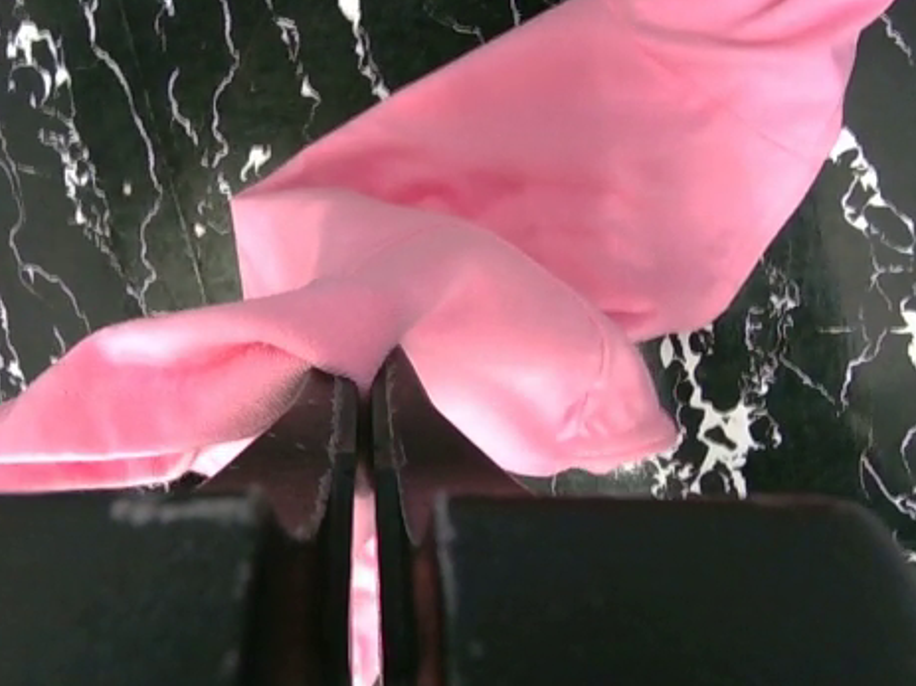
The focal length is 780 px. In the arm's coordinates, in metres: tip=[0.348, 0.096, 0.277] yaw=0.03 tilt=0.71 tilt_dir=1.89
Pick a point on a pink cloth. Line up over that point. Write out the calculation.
Pink cloth: at (566, 198)
Spot straight below the gripper: (488, 201)
Error right in the picture ≈ 0.038 m
Error up in the picture ≈ 0.002 m
Picture right, in the arm's axes = (cos(yaw), sin(yaw)) = (cos(0.03), sin(0.03)) = (1.000, 0.030)
Picture up, in the arm's axes = (-sin(yaw), cos(yaw)) = (-0.030, 1.000)
Move = error right * picture right + error up * picture up = 0.038 * (1.000, 0.030) + 0.002 * (-0.030, 1.000) = (0.038, 0.003) m
Target = tip + move = (0.348, 0.096) + (0.038, 0.003) = (0.386, 0.099) m
Length of the move = sqrt(0.038^2 + 0.003^2) = 0.038 m
Lined up before the move (within 0.02 m)? 0.038 >= 0.02, so no
